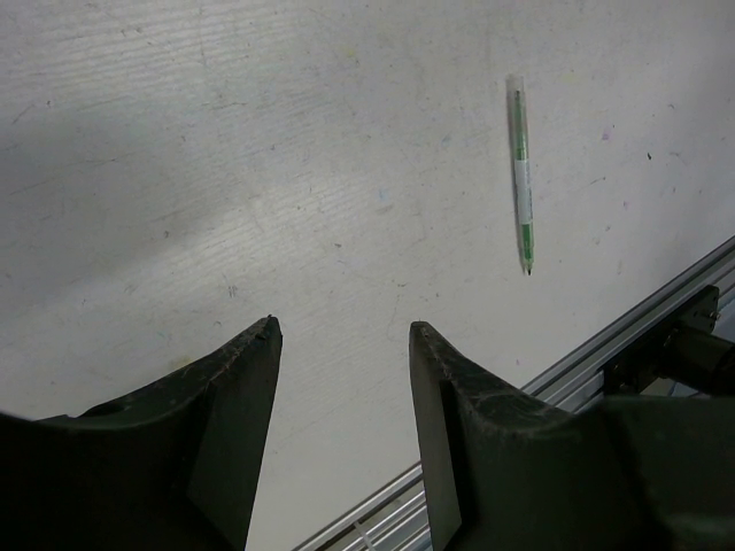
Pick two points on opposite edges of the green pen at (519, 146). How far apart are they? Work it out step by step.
Physical span: about 14.4 cm
Edge pixels: (516, 77), (527, 273)
Span in pixels = sqrt((527 - 516)^2 + (273 - 77)^2) = 196 px
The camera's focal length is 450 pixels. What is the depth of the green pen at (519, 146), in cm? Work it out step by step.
Depth = focal length * physical span / span in pixels = 450 * 14.4 / 196 = 33.1 cm
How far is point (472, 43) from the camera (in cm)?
27.1
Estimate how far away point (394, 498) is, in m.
0.37
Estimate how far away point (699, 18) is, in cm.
37.3
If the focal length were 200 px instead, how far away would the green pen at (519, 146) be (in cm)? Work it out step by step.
Depth = focal length * physical span / span in pixels = 200 * 14.4 / 196 = 14.7 cm
